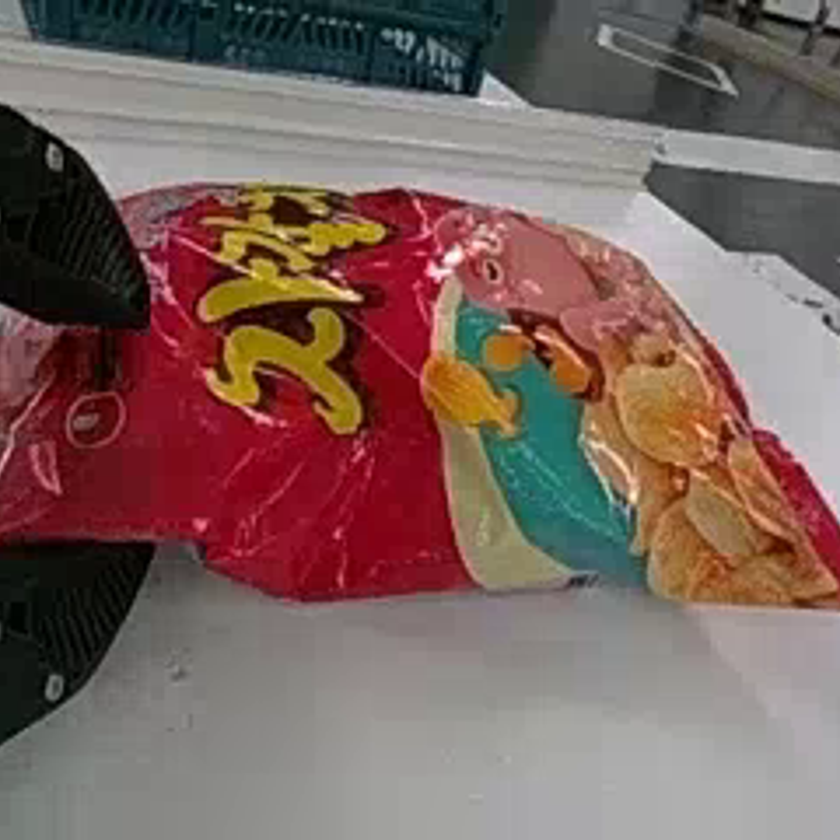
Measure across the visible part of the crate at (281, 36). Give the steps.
Physical size ≈ 25.5 cm
Opposite edges: (103, 47), (488, 47)
Size in the image = 488 - 103 = 385 px
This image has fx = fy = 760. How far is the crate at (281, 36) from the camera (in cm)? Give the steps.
Distance from the camera = focal length × physical size / size in the image = 760 × 25.5 / 385 = 50.3 cm
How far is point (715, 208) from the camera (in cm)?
309.2
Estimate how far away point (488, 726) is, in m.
0.19
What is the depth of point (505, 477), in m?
0.18
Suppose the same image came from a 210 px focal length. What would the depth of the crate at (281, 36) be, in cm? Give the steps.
Distance from the camera = focal length × physical size / size in the image = 210 × 25.5 / 385 = 13.9 cm
